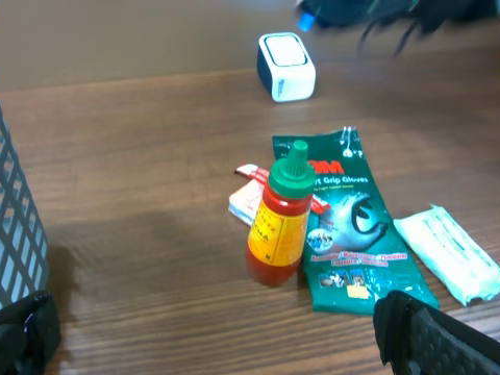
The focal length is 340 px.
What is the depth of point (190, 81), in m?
0.708
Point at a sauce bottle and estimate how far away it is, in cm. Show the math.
Position in the image: (277, 233)
Edges: (258, 207), (306, 217)
Size in the image = sqrt((306 - 258)**2 + (217 - 207)**2) = 49 px
True size ~ 4.5 cm
Depth = focal length * true size / size in the image = 340 * 4.5 / 49 = 31.2 cm
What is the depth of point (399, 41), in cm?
80.8
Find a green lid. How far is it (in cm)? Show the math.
Position in the image: (291, 173)
Edges: (292, 147), (292, 198)
Size in the image = 198 - 147 = 51 px
True size ~ 4.3 cm
Depth = focal length * true size / size in the image = 340 * 4.3 / 51 = 28.7 cm
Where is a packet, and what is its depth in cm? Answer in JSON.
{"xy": [472, 275], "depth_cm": 36.7}
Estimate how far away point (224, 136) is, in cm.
57.8
